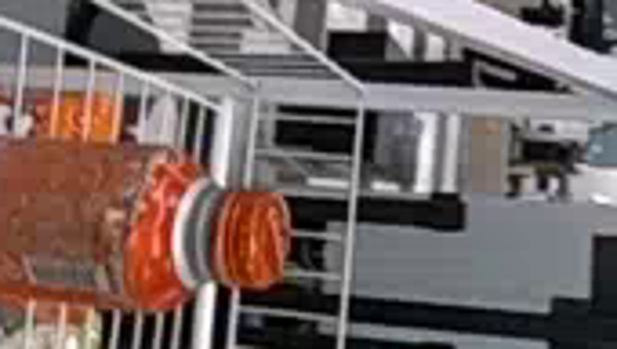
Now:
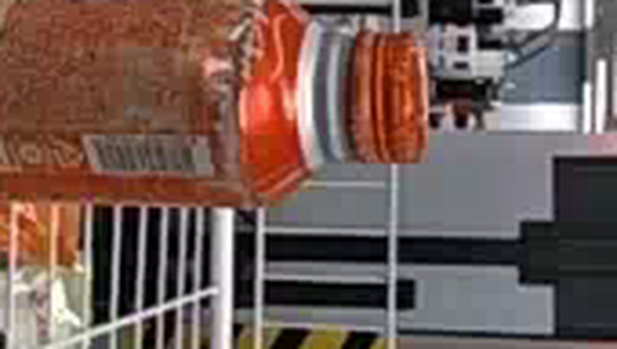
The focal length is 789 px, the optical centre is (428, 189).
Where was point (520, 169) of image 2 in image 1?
[573, 241]
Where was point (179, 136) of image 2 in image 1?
[86, 263]
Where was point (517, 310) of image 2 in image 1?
out of view
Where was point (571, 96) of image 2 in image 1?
out of view
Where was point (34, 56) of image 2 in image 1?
out of view
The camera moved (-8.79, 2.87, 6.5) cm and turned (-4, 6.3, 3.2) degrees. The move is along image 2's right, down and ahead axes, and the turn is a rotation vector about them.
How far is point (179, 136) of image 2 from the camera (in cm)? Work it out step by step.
Match in image 1: (86, 263)
Lens distortion: small
Corrected for the turn = (86, 263) rotated by (4, -6.3, -3.2) degrees = (-17, 233)
Parallax in x = -17 - 179 = -196 px
Pixels from centre = -17 - 428 = -445 px
Depth = (focal length · move right - pixels from centre · move ahead) / parallax = (789 · (-8.79) - (-445) · 6.5) / (-196) = (-6935.31 - (-2892.5)) / (-196) = -4042.81 / (-196) = 20.6 cm
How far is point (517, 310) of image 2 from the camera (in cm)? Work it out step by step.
Match in image 1: out of view, so can't triangulate
Estimated depth ≈ 203.1 cm
